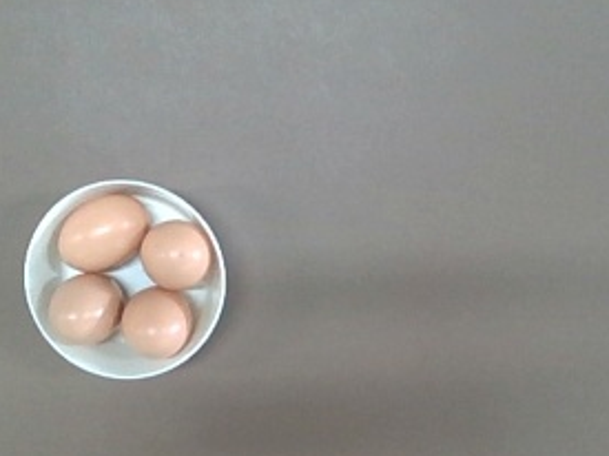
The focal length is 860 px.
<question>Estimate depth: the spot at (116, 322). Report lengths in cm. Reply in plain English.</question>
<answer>51.4 centimeters from the camera.</answer>
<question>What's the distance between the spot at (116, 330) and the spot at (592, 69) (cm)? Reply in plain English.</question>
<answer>Around 33.4 centimeters.</answer>
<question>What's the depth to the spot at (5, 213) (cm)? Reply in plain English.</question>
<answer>I'd estimate 54.0 centimeters.</answer>
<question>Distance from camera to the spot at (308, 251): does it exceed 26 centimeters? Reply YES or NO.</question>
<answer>YES</answer>
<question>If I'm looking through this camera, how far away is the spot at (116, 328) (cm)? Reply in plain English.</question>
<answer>Roughly 51.7 centimeters from the viewpoint.</answer>
